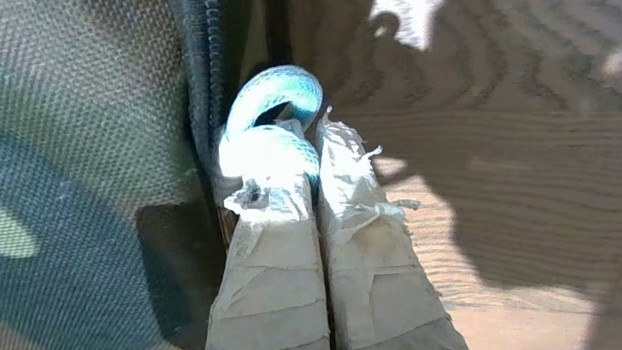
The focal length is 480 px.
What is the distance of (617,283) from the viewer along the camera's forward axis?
28.4 cm

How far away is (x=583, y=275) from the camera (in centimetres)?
28.6

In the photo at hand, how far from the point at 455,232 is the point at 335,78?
115 millimetres

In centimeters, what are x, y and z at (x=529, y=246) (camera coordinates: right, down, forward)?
(12.3, 4.0, 28.4)

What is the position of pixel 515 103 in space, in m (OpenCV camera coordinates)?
(0.104, -0.037, 0.255)

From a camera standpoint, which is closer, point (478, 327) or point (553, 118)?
point (553, 118)

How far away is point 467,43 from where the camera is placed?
0.246 meters

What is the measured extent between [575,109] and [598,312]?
127mm

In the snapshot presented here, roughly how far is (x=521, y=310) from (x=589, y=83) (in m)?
0.142

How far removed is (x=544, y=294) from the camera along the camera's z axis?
0.296 m

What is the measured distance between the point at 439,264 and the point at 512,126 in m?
0.095

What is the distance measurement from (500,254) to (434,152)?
0.074 metres

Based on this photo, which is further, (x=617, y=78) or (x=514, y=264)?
(x=514, y=264)

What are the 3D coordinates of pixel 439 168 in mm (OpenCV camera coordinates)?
(72, -4, 278)

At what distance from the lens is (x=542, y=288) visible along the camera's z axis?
294 millimetres

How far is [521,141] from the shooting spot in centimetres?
26.2

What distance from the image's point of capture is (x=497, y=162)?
0.270 metres

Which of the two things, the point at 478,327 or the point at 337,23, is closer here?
the point at 337,23

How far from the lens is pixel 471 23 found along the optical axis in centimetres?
24.1

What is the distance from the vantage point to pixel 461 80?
255 mm

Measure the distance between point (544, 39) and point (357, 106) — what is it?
96mm
